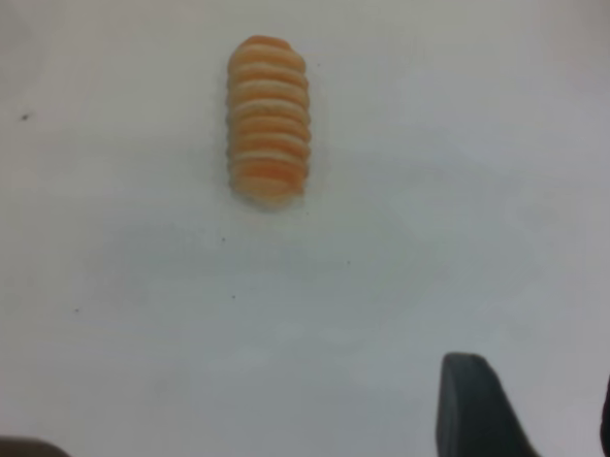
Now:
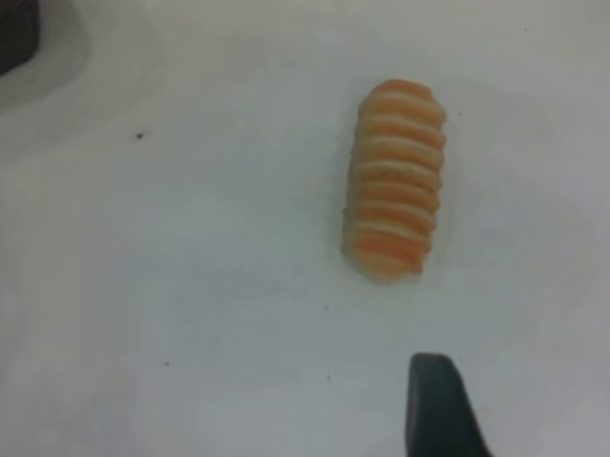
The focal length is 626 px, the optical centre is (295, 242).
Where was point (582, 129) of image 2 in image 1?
[423, 64]
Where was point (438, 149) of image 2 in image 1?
[302, 88]
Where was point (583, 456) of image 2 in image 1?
[466, 324]
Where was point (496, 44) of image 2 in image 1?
[341, 5]
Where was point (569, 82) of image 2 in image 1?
[406, 28]
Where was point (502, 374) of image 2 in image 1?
[387, 270]
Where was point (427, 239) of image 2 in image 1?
[304, 164]
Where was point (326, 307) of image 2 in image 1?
[225, 239]
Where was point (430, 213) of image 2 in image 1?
[304, 141]
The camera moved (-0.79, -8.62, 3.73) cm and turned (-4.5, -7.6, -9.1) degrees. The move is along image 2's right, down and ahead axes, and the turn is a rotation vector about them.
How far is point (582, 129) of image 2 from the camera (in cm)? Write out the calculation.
In image 1: (423, 64)
Lens distortion: small
With the camera's turn undone = (423, 64) rotated by (4.5, 7.6, 9.1) degrees = (550, 32)
Parallax in y = 32 - 129 = -97 px
Pixels from centre = 32 - 242 = -210 px
Depth = (focal length * move down - pixels from centre * move ahead) / parallax = (626 * (-8.62) - (-210) * 3.73) / (-97) = (-5396.12 - (-783.3)) / (-97) = -4612.82 / (-97) = 47.6 cm
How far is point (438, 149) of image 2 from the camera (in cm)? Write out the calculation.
In image 1: (302, 88)
Lens distortion: small
With the camera's turn undone = (302, 88) rotated by (4.5, 7.6, 9.1) degrees = (416, 42)
Parallax in y = 42 - 149 = -107 px
Pixels from centre = 42 - 242 = -200 px
Depth = (focal length * move down - pixels from centre * move ahead) / parallax = (626 * (-8.62) - (-200) * 3.73) / (-107) = (-5396.12 - (-746)) / (-107) = -4650.12 / (-107) = 43.5 cm
